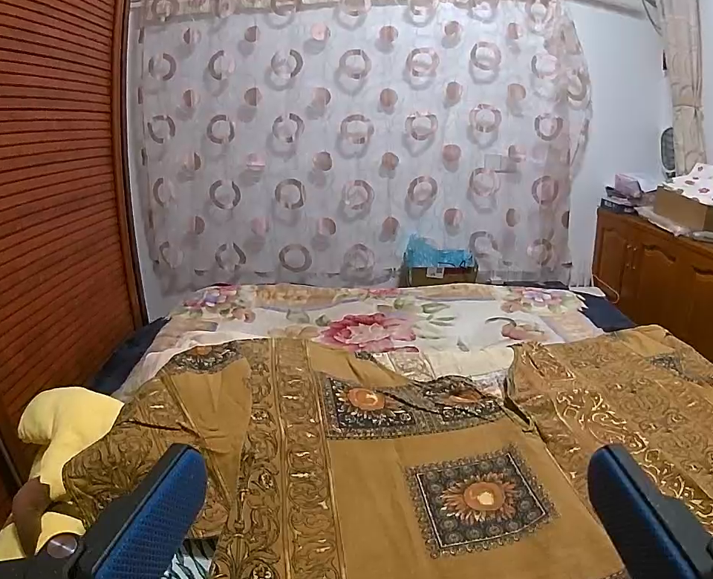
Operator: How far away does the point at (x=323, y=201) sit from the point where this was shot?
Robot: The point at (x=323, y=201) sits about 7.1ft away.
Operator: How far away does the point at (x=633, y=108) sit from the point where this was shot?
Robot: The point at (x=633, y=108) sits about 6.6ft away.
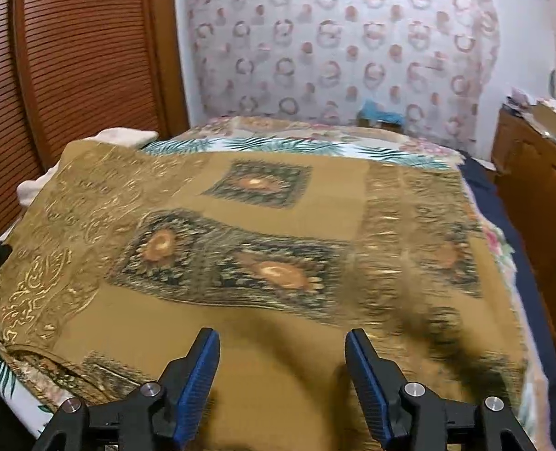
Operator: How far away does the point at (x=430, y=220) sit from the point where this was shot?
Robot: The point at (x=430, y=220) sits about 0.8ft away.
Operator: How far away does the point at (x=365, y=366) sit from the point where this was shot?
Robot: The point at (x=365, y=366) sits about 0.3ft away.
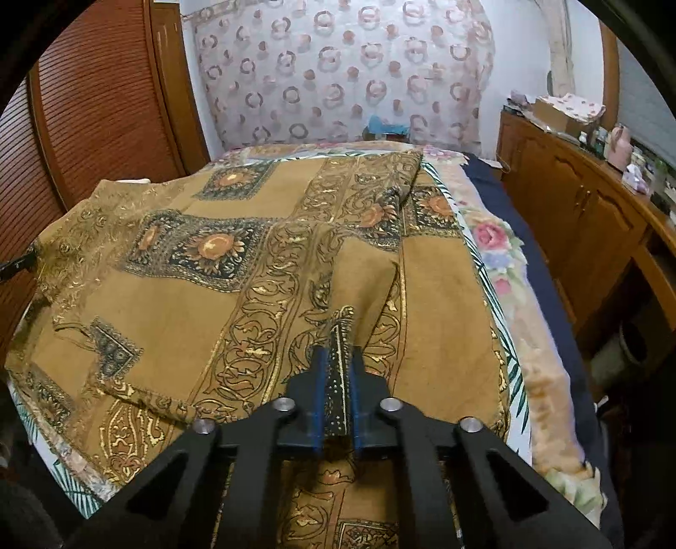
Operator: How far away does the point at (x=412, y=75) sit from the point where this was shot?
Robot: The point at (x=412, y=75) sits about 4.3ft away.
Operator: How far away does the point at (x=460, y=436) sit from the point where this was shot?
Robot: The point at (x=460, y=436) sits about 0.2ft away.
